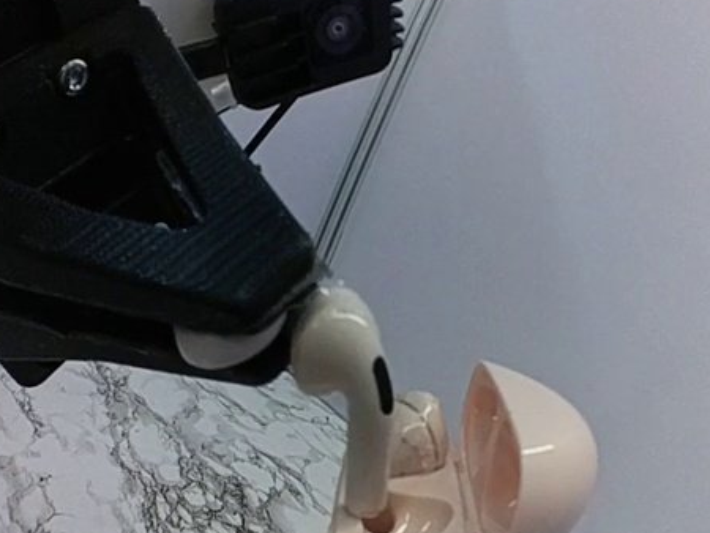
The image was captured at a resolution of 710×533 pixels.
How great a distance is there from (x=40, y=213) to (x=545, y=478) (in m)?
0.081

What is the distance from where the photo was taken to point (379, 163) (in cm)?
93.5

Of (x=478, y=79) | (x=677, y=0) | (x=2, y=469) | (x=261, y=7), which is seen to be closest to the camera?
(x=261, y=7)

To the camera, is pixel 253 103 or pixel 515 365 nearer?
pixel 253 103

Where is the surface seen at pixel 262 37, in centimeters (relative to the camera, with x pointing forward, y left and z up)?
(13.7, 2.5, 6.2)

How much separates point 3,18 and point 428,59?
90.6cm

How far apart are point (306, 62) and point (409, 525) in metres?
0.122

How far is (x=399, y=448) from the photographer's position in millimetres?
85

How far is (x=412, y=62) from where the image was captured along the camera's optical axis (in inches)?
36.70

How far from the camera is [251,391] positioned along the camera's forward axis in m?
0.801

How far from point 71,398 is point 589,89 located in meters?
0.783

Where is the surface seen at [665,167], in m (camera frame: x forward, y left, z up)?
(0.600, -0.387, 0.130)

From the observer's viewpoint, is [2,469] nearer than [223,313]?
No

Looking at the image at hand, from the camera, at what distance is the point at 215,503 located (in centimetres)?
49.8

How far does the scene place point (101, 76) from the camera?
93mm

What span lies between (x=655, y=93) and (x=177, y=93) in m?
0.714

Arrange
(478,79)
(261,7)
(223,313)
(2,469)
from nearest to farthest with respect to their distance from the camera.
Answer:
(223,313)
(261,7)
(2,469)
(478,79)

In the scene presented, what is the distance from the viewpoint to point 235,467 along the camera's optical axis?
0.579m

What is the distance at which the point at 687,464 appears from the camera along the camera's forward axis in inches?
20.12

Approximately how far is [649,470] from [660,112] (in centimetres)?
45.4

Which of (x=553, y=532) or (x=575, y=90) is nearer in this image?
(x=553, y=532)

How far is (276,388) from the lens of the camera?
2.765 ft

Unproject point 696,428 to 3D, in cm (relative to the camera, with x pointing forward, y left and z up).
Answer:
(51.5, -38.9, -18.1)
